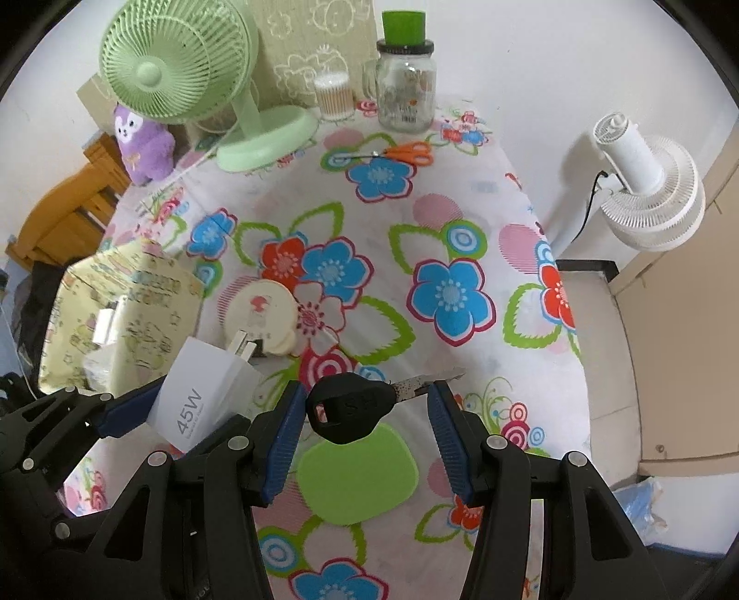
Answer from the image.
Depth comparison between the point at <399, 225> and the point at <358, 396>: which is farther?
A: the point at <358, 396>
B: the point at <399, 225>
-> B: the point at <399, 225>
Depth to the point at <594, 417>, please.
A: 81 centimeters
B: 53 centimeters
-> A: 81 centimeters
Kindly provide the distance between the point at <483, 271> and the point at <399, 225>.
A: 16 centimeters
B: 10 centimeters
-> B: 10 centimeters
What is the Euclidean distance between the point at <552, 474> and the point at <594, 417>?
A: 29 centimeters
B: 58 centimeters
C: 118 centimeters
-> C: 118 centimeters
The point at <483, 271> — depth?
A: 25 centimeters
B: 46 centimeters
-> A: 25 centimeters
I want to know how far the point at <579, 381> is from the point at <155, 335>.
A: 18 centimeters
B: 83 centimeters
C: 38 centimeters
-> C: 38 centimeters
